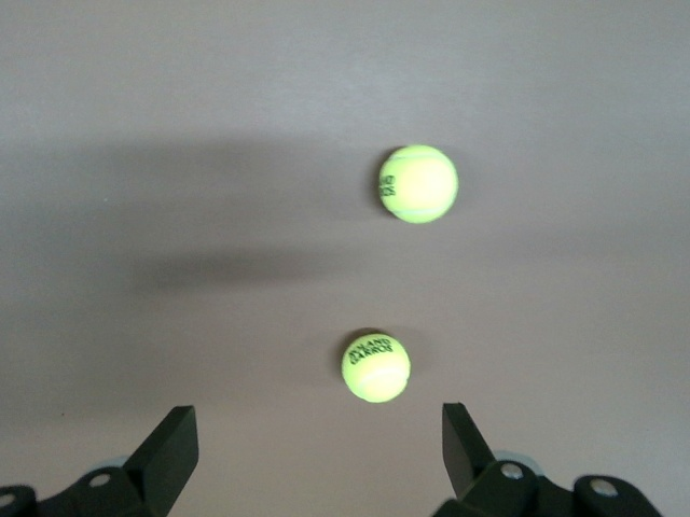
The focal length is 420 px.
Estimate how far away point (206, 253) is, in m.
0.399
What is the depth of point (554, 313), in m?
0.470
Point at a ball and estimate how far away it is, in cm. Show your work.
Pixel: (417, 178)
Opposite edges: (380, 184), (458, 184)
Apparent size = 458 - 380 = 78 px
Actual size: about 6.8 cm
Depth = focal length * actual size / apparent size = 420 * 6.8 / 78 = 36.6 cm
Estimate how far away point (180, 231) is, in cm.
39.0
